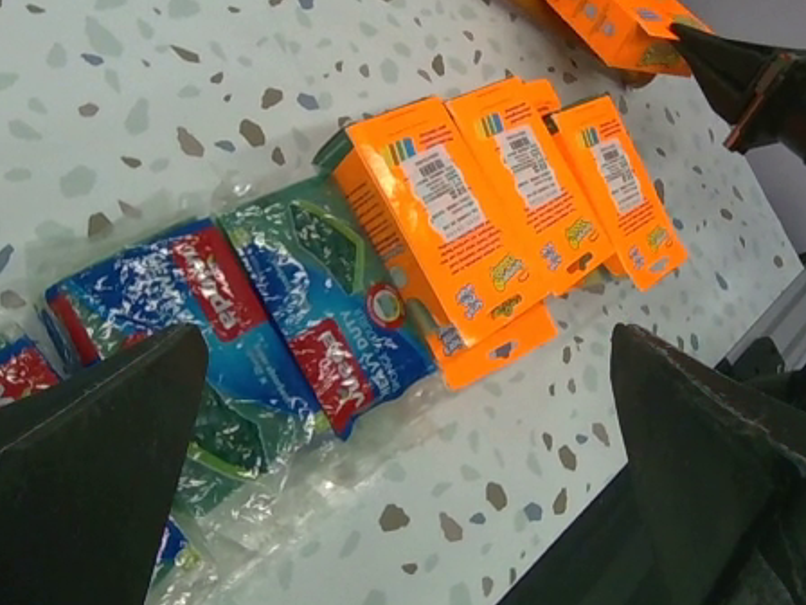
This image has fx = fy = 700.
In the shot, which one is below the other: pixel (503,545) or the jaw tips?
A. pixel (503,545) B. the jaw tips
A.
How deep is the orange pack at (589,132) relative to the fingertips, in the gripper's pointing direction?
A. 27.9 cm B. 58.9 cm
A.
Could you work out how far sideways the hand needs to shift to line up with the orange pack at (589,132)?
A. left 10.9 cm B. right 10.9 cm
B.
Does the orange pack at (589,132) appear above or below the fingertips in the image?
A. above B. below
A.
